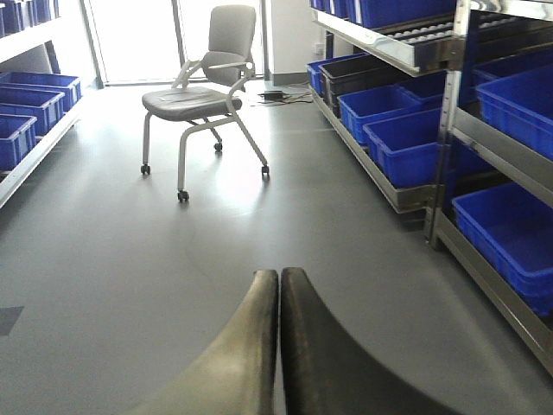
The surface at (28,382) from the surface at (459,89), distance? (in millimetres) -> 1598 mm
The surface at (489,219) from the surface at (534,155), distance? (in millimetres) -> 459 mm
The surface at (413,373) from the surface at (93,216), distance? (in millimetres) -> 1574 mm
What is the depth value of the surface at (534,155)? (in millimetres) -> 1074 mm
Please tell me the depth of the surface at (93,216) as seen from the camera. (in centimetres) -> 206.4 cm
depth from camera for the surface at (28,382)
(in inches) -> 48.6 in
